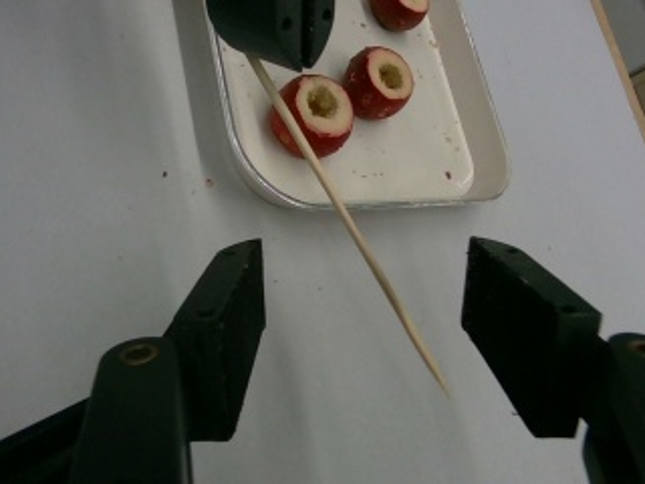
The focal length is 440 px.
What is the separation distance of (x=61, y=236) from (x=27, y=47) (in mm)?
61

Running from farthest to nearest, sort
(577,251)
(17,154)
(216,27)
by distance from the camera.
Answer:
(577,251), (17,154), (216,27)

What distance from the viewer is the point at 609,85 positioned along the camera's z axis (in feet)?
1.21

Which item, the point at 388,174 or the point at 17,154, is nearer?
the point at 17,154

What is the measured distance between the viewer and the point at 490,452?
0.19 metres

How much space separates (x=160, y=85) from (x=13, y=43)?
0.04 meters

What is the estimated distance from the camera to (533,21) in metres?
0.33

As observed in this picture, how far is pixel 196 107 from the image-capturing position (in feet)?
0.52

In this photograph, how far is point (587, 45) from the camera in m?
0.37

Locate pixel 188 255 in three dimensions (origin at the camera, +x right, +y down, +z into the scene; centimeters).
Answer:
(-4.3, 0.4, 14.2)

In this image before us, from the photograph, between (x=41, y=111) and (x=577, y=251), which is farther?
(x=577, y=251)

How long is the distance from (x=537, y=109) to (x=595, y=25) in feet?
0.60

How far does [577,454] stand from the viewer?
21.7cm

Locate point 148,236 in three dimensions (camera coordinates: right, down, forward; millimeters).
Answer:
(-54, -2, 137)

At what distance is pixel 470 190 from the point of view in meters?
0.22

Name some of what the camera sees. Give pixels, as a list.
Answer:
- thin wooden skewer (355, 236)

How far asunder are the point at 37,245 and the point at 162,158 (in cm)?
4.6

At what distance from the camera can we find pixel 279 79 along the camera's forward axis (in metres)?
0.18
